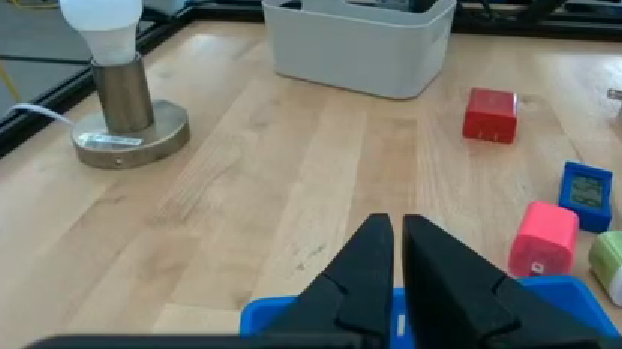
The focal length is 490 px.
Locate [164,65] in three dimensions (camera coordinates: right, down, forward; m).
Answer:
(-0.181, -0.136, 0.610)

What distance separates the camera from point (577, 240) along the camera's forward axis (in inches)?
12.71

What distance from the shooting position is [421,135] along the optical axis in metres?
0.448

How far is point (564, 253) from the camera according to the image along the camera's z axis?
10.81 inches

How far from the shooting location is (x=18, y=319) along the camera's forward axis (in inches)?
11.35

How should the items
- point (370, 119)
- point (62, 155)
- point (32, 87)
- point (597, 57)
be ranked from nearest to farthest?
point (62, 155)
point (370, 119)
point (597, 57)
point (32, 87)

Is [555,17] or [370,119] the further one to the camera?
[555,17]

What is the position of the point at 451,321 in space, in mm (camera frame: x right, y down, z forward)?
(20, 21, 70)

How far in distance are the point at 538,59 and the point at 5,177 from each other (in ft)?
1.964

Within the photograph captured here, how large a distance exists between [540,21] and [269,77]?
425 mm

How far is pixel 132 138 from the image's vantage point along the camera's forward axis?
16.69 inches

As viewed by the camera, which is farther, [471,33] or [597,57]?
[471,33]

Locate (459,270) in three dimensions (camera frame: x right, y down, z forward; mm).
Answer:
(24, 15, 76)

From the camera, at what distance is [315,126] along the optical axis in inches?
18.39

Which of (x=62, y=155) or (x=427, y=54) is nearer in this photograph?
(x=62, y=155)

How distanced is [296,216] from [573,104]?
0.342 meters

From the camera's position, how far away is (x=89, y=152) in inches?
16.24

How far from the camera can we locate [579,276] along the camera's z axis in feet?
0.963

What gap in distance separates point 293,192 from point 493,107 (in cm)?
20.7

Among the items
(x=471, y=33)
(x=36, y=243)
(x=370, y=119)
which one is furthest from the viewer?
(x=471, y=33)

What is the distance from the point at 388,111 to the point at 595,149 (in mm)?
197

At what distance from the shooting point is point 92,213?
0.366 m

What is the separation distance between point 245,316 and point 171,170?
230 millimetres
